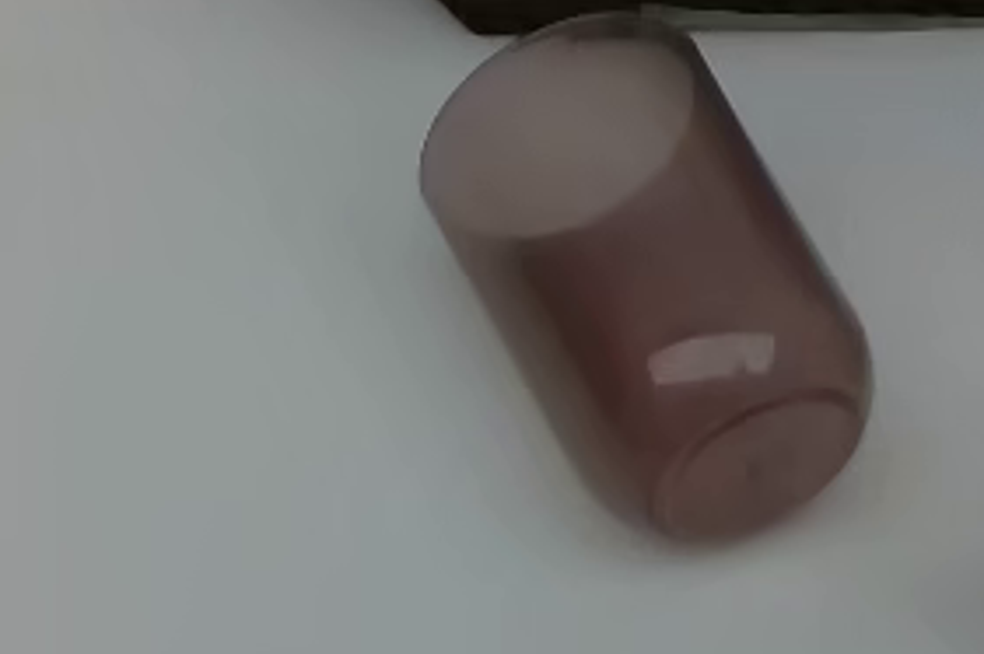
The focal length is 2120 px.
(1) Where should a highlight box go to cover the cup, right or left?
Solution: right
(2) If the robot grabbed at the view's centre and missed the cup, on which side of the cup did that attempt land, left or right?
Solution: left
